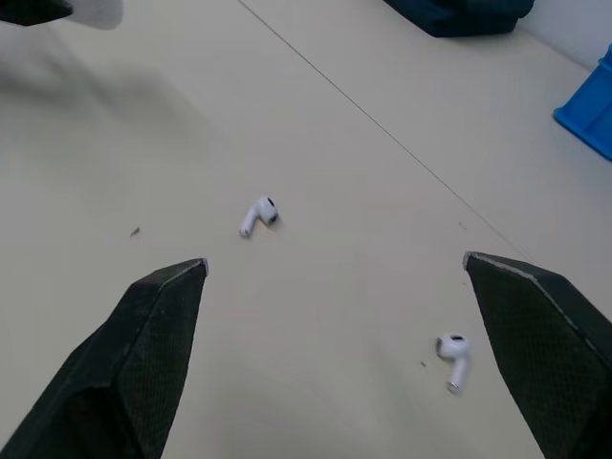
- Estimate how far from the lens the point at (202,269) is.
- Around 101mm.
- Tell me how far into the scene the point at (187,304) sits, measured from the camera.
- Maybe 87mm.
- the point at (376,125) further from lens than the point at (295,43)
- No.
- Tell me how far into the scene the point at (581,413) sits, measured from the camera.
- The camera is 60mm from the point at (581,413).
- Determine the distance from the point at (202,269) to the point at (443,378).
- About 153mm apart.
- Quick one: depth of the point at (443,378)?
- Roughly 195mm from the viewpoint.
- Say how far the point at (338,92) is from the point at (376,125).
- Roughly 54mm.
